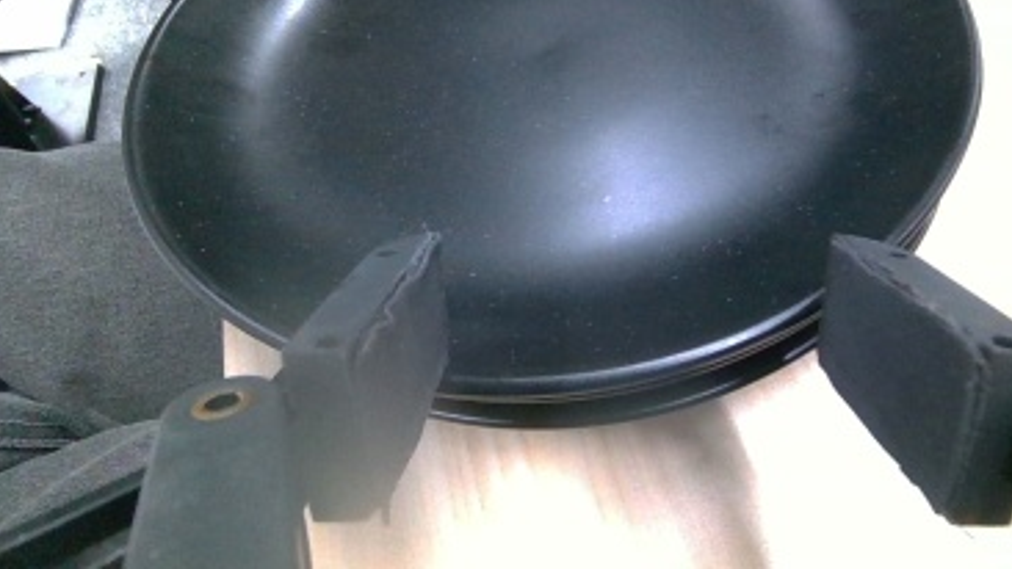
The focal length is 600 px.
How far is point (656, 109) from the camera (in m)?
0.178
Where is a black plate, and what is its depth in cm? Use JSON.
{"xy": [634, 92], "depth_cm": 18.2}
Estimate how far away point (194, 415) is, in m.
0.061
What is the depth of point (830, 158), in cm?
15.6
